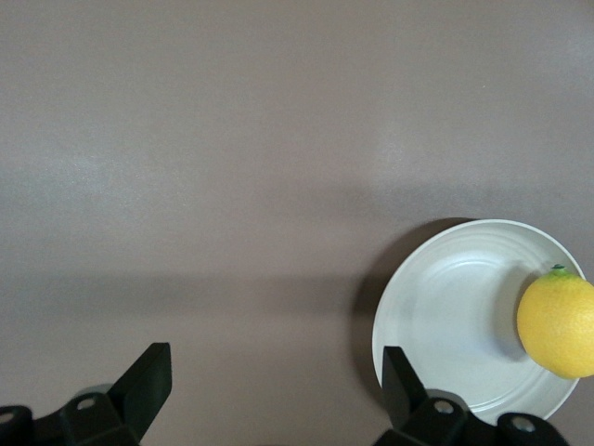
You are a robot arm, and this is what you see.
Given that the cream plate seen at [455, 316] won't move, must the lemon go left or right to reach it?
left
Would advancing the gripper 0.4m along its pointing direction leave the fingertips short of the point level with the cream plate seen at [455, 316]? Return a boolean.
false
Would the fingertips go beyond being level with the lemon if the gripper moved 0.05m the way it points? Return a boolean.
false
